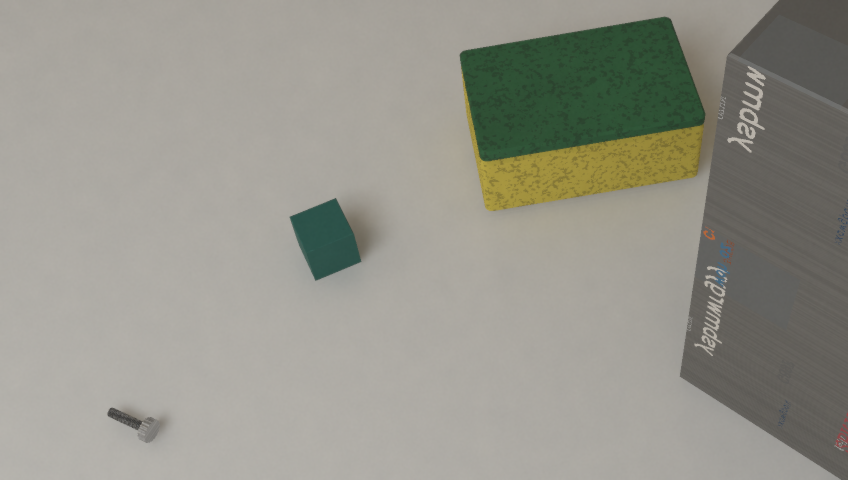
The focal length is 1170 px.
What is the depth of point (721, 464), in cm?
42.4
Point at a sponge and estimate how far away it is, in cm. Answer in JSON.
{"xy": [582, 113], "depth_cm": 47.5}
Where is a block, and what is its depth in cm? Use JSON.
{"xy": [325, 239], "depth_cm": 47.6}
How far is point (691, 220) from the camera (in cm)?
48.8
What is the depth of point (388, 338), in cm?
47.0
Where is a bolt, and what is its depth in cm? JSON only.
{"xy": [143, 427], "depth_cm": 44.8}
